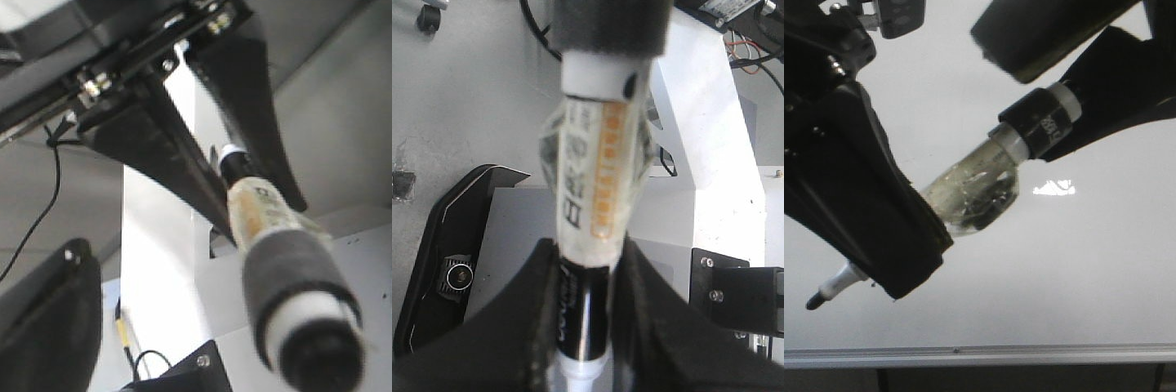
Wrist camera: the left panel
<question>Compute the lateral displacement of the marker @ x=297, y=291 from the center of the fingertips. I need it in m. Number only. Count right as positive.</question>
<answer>+0.008</answer>
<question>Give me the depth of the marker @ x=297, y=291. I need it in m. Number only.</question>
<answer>0.103</answer>
